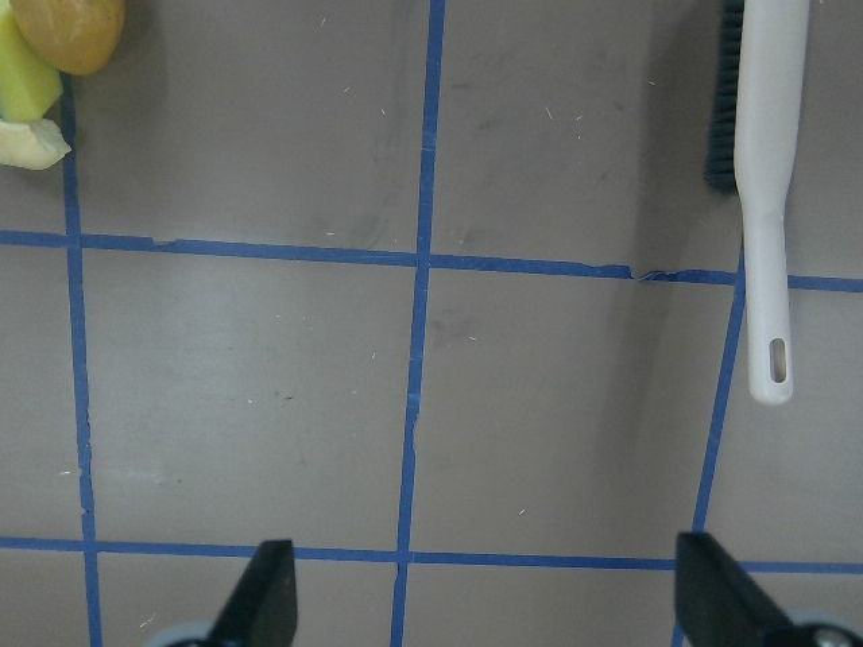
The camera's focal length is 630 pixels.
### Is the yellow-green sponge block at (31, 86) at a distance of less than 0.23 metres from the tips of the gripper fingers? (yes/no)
no

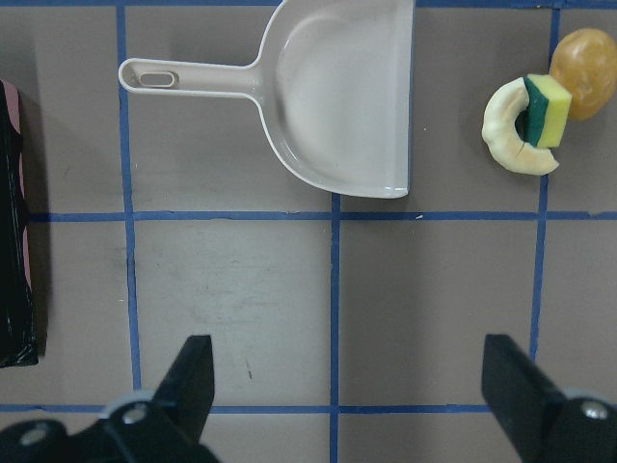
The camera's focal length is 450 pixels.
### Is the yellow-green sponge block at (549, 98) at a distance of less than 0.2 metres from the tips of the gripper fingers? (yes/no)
no

